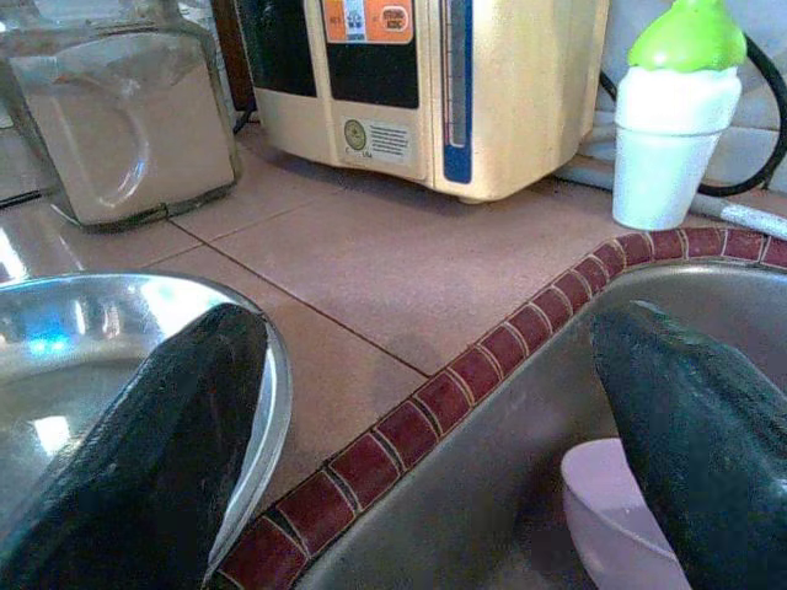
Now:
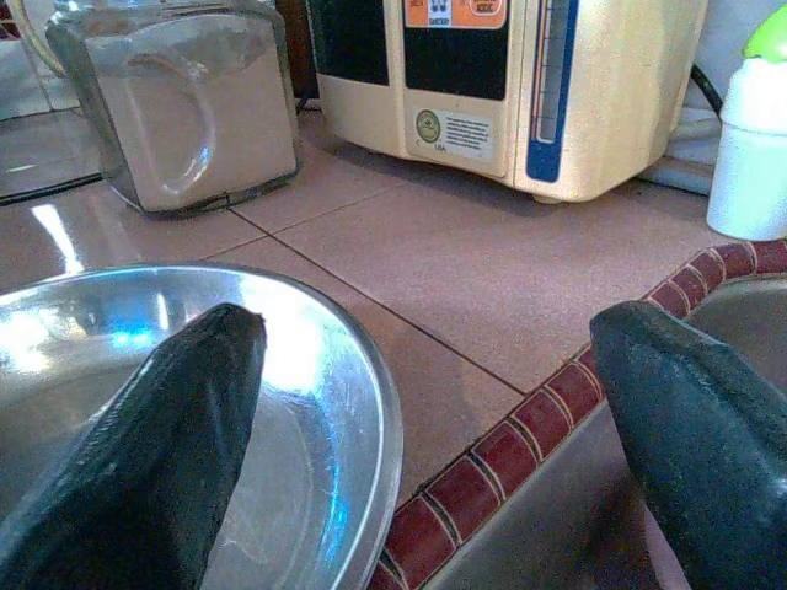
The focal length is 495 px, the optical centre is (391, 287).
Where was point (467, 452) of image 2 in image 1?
[370, 430]
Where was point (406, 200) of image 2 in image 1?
[339, 206]
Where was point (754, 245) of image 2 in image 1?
[651, 234]
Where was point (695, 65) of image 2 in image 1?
[602, 72]
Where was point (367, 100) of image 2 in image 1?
[299, 111]
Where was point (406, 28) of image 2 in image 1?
[328, 44]
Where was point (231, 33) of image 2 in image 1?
[161, 51]
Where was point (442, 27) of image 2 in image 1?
[359, 42]
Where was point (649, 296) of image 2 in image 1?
[552, 285]
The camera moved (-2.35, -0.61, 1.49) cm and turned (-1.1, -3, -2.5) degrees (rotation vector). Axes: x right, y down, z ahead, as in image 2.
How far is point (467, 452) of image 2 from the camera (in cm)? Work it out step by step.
Match in image 1: (370, 430)
Lens distortion: small
Without the rotation = (370, 430) rotated by (1.1, 3, 2.5) degrees = (390, 419)
Parallax in x = 390 − 467 = -77 px
Pixels from centre = 390 − 391 = -1 px
Depth = (focal length × move right − pixels from centre × move ahead) ÷ parallax = (495 × (-2.35) − (-1) × 1.49) ÷ (-77) = (-1163.25 − (-1.49)) ÷ (-77) = -1161.76 ÷ (-77) = 15.1 cm
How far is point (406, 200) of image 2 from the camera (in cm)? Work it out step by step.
Match in image 1: (339, 206)
Lens distortion: small
Without the rotation = (339, 206) rotated by (1.1, 3, 2.5) degrees = (369, 195)
Parallax in x = 369 − 406 = -37 px
Pixels from centre = 369 − 391 = -22 px
Depth = (focal length × move right − pixels from centre × move ahead) ÷ parallax = (495 × (-2.35) − (-22) × 1.49) ÷ (-37) = (-1163.25 − (-32.78)) ÷ (-37) = -1130.47 ÷ (-37) = 30.6 cm
